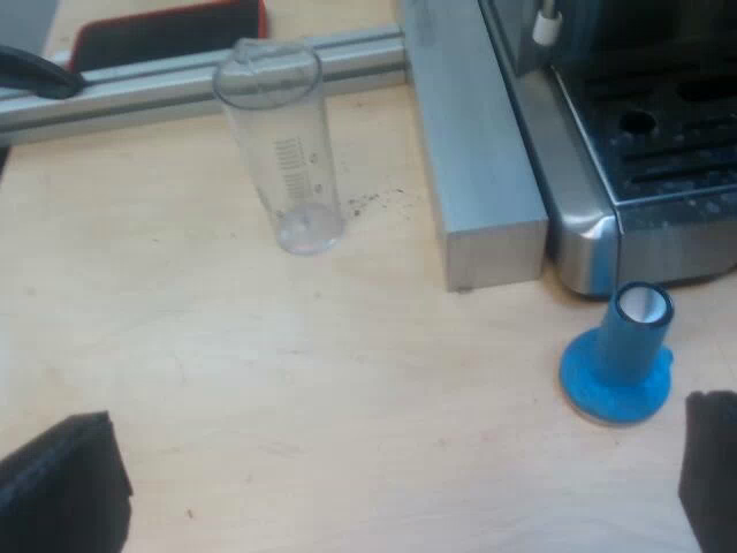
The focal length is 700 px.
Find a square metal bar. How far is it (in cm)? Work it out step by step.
Pixel: (479, 161)
Endpoints: (423, 147), (518, 130)
Apparent size = sqrt((518 - 423)**2 + (147 - 130)**2) = 97 px
Actual size ~ 5.1 cm
Depth = focal length * actual size / apparent size = 700 * 5.1 / 97 = 36.8 cm
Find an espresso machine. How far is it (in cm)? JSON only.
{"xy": [645, 150], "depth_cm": 35.0}
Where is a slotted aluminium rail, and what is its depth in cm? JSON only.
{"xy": [172, 83], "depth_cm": 46.7}
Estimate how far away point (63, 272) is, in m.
0.41
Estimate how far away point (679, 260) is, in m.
0.34
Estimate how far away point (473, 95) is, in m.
0.40
